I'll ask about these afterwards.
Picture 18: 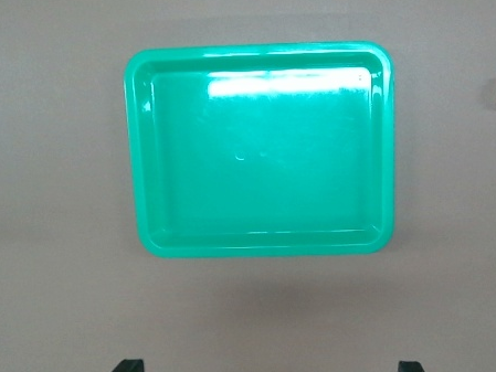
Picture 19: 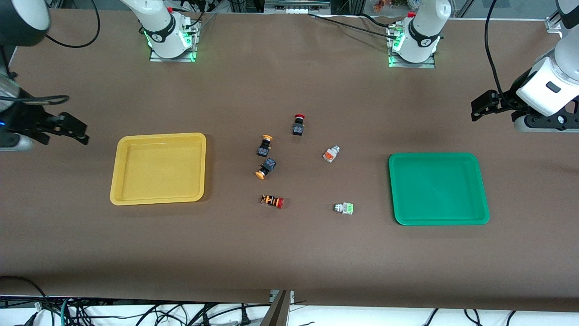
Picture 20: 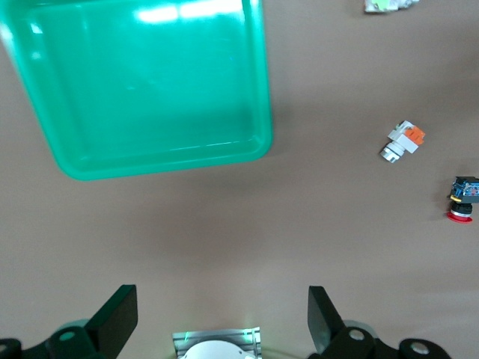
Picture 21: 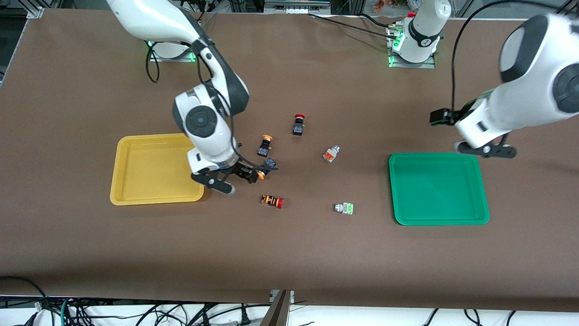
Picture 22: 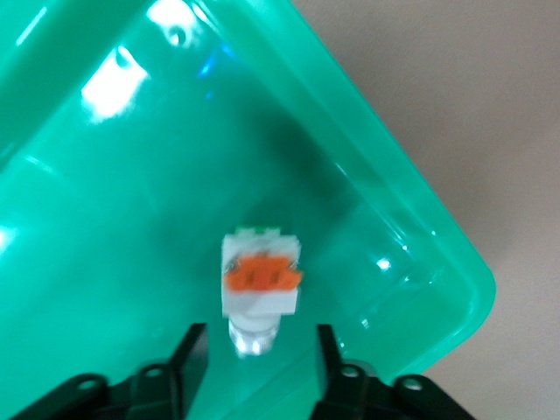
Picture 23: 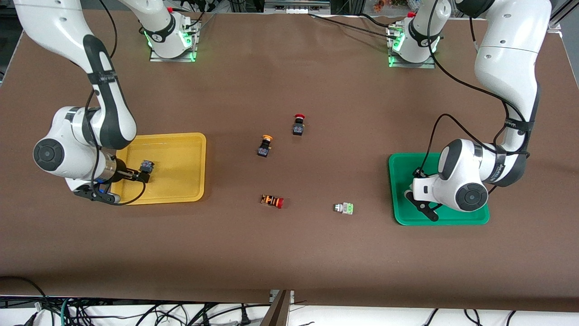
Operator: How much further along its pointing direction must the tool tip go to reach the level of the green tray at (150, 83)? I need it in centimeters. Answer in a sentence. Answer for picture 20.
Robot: The forward offset of the green tray at (150, 83) from the gripper's fingertips along the gripper's pointing direction is 27.9 cm.
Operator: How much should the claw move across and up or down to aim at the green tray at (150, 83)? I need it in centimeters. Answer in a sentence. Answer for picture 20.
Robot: To center the green tray at (150, 83) on the tool axis, the gripper moves 12.4 cm to the left and 18.5 cm up.
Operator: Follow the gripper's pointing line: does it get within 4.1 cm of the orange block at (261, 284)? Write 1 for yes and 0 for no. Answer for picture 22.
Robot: 1
